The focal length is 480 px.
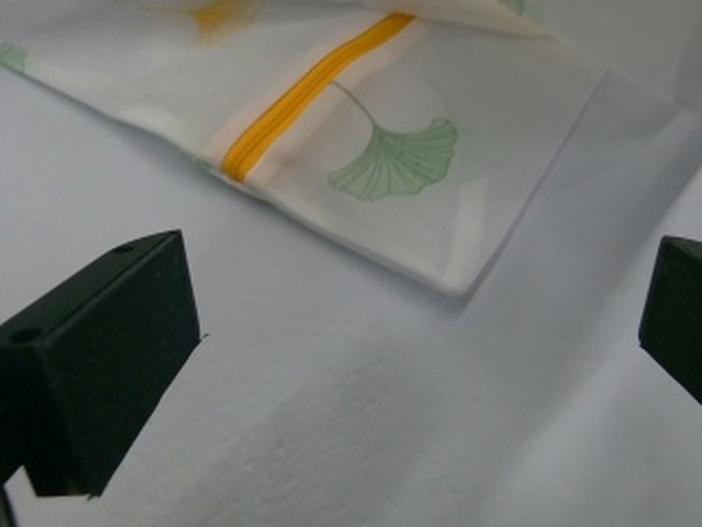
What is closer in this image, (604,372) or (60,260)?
(604,372)

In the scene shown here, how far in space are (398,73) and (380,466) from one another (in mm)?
157

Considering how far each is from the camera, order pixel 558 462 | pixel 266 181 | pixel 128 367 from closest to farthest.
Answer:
1. pixel 128 367
2. pixel 558 462
3. pixel 266 181

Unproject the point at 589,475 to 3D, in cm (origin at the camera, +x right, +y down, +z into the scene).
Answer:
(6.4, 5.7, 12.3)

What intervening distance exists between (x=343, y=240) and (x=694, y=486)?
0.124 meters

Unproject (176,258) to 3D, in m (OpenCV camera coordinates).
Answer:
(-0.031, -0.001, 0.089)

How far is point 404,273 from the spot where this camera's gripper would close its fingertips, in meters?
0.048

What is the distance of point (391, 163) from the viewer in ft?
0.585

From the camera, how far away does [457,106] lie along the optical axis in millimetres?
193

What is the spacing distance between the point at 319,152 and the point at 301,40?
0.070 meters

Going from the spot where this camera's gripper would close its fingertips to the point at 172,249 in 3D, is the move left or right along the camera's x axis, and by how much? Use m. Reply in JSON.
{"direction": "left", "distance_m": 0.050}

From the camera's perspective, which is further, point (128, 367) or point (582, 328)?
point (582, 328)

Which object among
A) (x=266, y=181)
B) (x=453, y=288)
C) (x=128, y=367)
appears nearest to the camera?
(x=128, y=367)

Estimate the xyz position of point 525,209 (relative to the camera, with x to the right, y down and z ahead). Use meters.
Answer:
(0.063, -0.019, 0.166)

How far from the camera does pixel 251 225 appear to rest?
0.174m

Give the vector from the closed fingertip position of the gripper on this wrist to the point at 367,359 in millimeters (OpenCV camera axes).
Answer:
(-13, 27, 35)

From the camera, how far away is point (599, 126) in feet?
0.597

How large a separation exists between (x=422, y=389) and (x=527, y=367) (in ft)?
0.106

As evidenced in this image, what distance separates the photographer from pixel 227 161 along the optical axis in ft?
0.592

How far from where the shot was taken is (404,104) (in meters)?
0.194

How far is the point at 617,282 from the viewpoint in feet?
0.491

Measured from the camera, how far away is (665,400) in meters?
0.130

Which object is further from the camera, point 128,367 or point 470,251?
point 470,251

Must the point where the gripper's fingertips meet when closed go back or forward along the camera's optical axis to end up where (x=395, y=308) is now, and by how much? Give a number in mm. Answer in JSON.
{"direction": "forward", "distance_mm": 42}

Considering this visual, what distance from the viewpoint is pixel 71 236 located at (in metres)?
0.178

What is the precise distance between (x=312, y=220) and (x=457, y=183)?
5.5 centimetres

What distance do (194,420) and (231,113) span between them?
0.120 meters
